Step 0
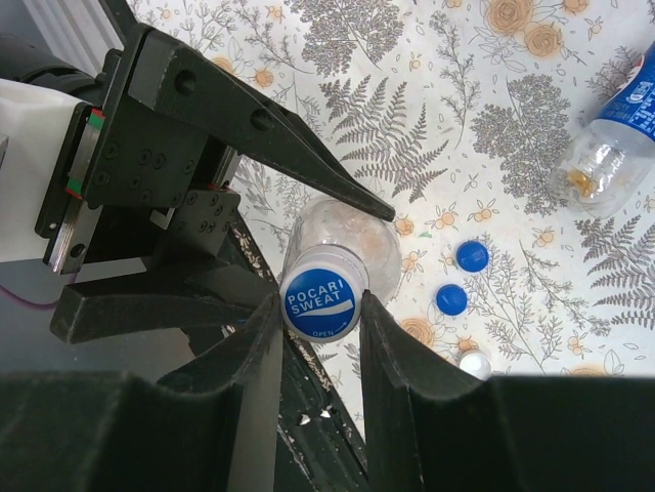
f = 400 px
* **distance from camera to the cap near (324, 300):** 5.4in
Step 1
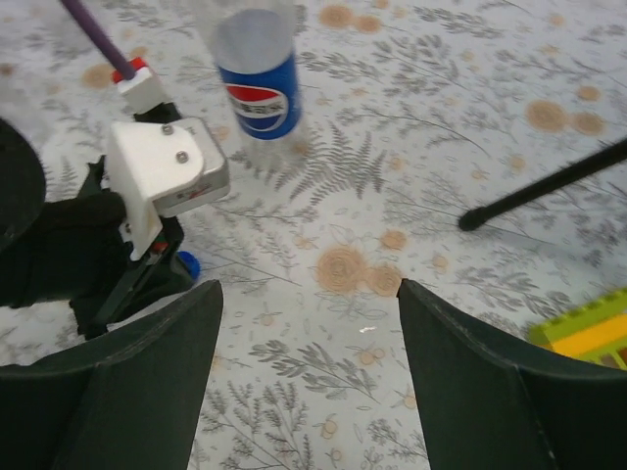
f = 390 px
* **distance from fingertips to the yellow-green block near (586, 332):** 9.7in
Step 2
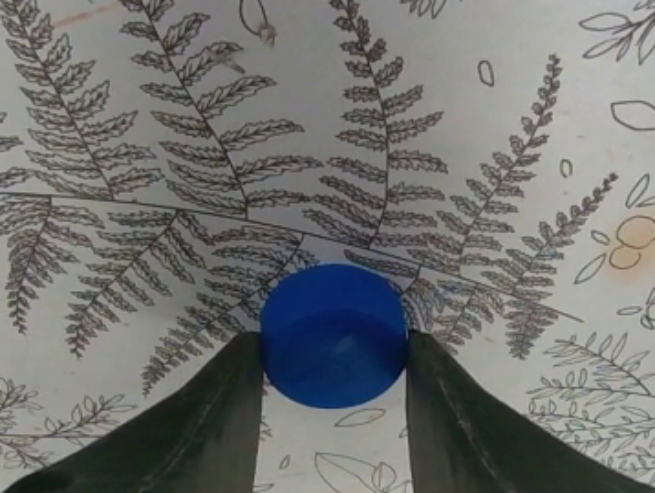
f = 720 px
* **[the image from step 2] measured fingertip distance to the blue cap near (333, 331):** 0.4in
